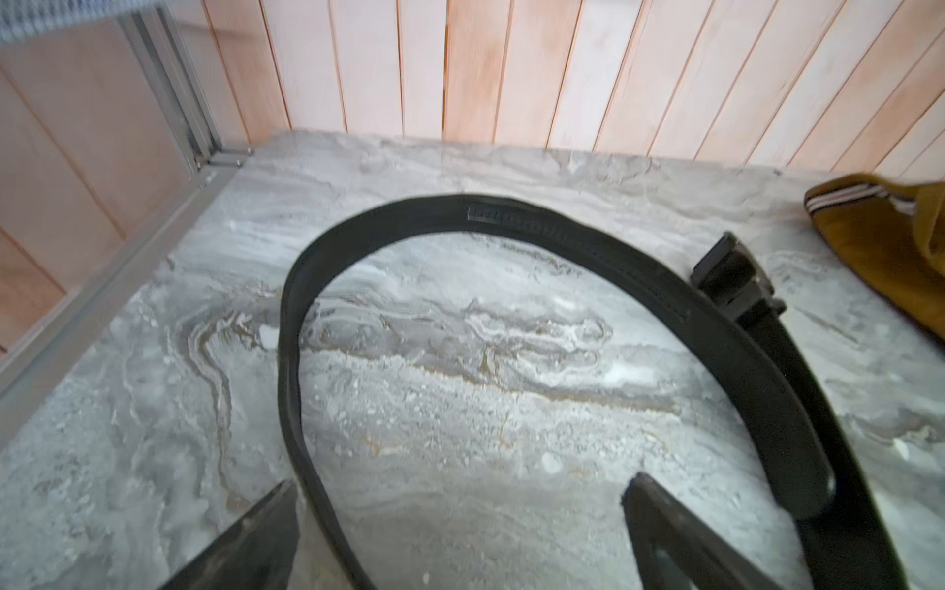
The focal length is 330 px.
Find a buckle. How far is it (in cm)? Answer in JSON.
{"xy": [730, 277], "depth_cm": 24.0}
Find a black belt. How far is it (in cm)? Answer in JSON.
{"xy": [720, 316], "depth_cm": 20.7}
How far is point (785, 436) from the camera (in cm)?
17.1
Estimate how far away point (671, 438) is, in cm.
18.5
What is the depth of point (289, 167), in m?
0.335
